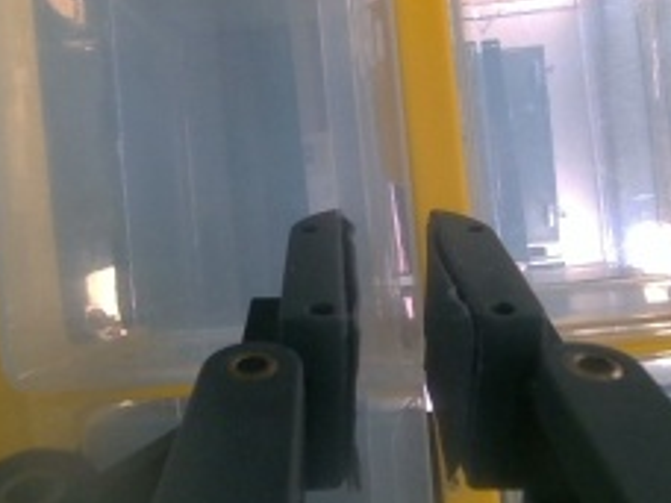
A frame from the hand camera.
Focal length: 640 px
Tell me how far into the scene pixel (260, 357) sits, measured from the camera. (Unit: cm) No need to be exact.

7

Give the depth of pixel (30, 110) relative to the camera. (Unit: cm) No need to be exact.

14

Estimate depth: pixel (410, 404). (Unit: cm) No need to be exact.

11

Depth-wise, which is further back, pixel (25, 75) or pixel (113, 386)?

pixel (25, 75)

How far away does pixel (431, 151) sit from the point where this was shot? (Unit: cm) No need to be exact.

12

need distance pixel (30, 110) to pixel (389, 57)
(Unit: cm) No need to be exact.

8

